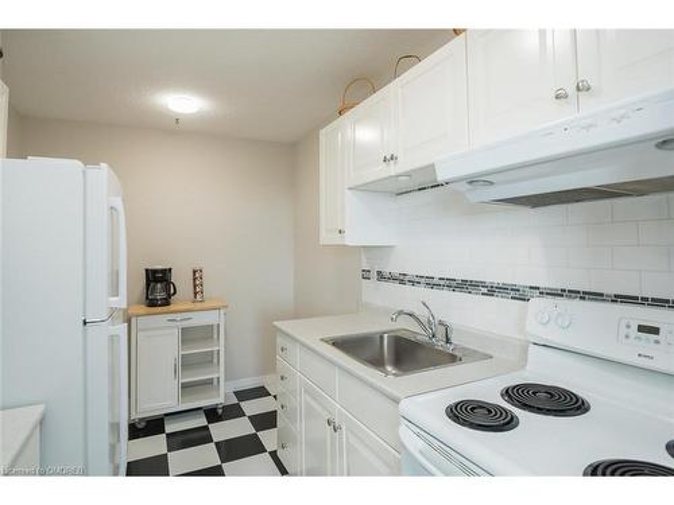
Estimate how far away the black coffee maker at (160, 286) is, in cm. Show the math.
Endpoints: (161, 266), (161, 307)
Physical span ≈ 31.8 cm
Apparent span = 307 − 266 = 41 px
Focal length ≈ 350 px
Depth = focal length × physical span ÷ apparent span = 350 × 31.8 ÷ 41 = 271.5 cm
